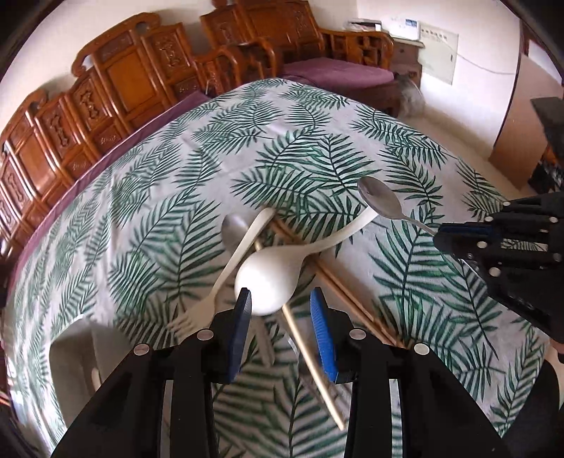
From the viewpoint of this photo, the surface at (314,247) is 19.2 centimetres away.
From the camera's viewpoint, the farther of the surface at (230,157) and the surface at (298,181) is the surface at (230,157).
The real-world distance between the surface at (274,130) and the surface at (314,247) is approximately 22.1 centimetres.
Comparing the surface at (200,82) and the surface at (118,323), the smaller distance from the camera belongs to the surface at (118,323).
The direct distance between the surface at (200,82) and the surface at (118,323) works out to 113.5 centimetres.
